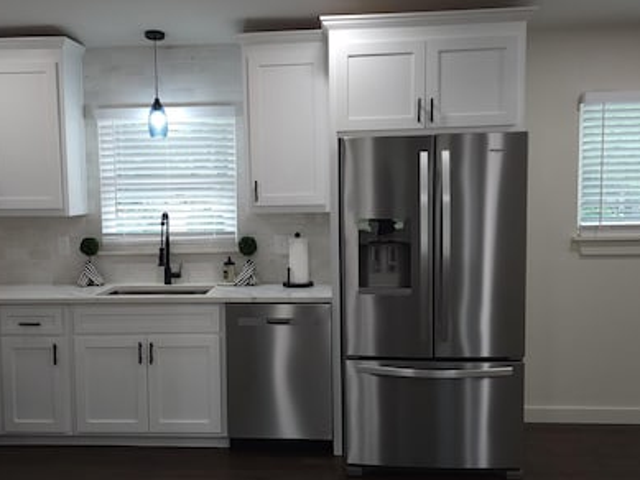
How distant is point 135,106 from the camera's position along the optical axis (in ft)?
13.3

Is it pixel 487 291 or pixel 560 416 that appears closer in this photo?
pixel 487 291

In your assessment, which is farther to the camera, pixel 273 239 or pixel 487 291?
pixel 273 239

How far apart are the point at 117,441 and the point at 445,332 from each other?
1.89m

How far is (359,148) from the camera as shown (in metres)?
3.21

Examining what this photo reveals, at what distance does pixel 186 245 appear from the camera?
4145mm

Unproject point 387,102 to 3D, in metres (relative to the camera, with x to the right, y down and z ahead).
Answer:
(0.33, -0.68, 3.39)

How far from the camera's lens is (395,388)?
3309 millimetres

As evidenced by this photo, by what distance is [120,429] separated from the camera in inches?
143

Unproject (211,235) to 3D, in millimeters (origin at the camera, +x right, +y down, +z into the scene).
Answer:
(-673, -25, 4165)

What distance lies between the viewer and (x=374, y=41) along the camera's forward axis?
3.36 m

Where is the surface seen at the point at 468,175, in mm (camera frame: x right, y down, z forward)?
(677, -299, 3189)

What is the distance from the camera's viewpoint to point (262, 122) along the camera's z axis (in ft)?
12.0

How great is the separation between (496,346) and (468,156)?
901mm

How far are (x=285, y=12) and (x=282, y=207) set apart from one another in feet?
3.35

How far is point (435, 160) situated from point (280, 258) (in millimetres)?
1309

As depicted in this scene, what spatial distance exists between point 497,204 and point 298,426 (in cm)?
152

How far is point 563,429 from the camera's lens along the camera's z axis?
404 centimetres

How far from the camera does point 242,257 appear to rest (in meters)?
4.14

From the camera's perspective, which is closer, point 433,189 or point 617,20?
point 433,189

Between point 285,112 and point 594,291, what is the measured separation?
2.09 m
